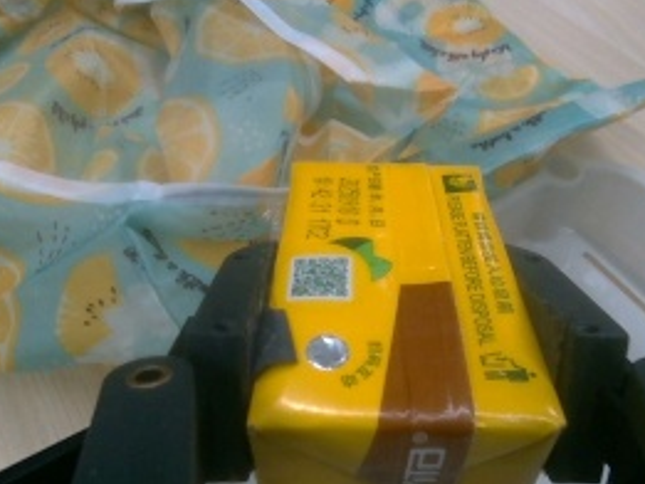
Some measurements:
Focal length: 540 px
Please report the distance between the lens and the spot at pixel (614, 104).
Answer: 17.6cm
Of the spot at pixel (591, 137) and the spot at pixel (428, 90), is the latter farther from the camera?
Answer: No
What's the depth to the yellow carton at (401, 359)?
Answer: 7.4cm
